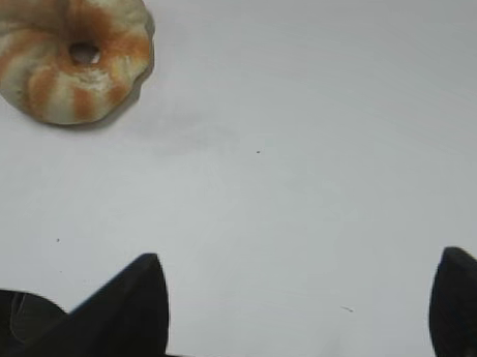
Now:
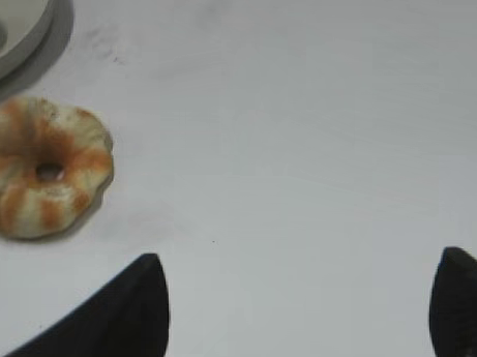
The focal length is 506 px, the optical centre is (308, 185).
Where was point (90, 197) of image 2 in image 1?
[127, 88]
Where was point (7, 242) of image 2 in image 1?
[38, 126]
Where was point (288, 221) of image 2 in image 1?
[338, 145]
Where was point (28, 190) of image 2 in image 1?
[60, 74]
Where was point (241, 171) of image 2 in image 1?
[293, 79]
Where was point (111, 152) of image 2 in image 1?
[152, 40]
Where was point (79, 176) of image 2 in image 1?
[116, 63]
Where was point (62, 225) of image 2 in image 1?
[96, 115]
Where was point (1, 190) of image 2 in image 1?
[31, 71]
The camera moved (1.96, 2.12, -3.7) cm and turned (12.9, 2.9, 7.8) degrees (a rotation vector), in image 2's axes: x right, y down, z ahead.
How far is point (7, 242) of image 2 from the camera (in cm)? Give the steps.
In image 1: (38, 126)
Lens distortion: small
Without the rotation = (38, 126) rotated by (-12.9, -2.9, -7.8) degrees = (4, 281)
Shift in y = 281 - 242 = 39 px
Pixels from centre = 281 - 185 = 96 px
Depth = (focal length * move down - pixels from centre * move ahead) / shift = (506 * 2.12 - 96 * (-3.7)) / 39 = (1072.72 - (-355.2)) / 39 = 1427.92 / 39 = 36.6 cm
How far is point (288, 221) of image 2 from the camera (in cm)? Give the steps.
In image 1: (338, 145)
Lens distortion: small
Without the rotation = (338, 145) rotated by (-12.9, -2.9, -7.8) degrees = (315, 257)
Shift in y = 257 - 221 = 36 px
Pixels from centre = 257 - 185 = 72 px
Depth = (focal length * move down - pixels from centre * move ahead) / shift = (506 * 2.12 - 72 * (-3.7)) / 36 = (1072.72 - (-266.4)) / 36 = 1339.12 / 36 = 37.2 cm
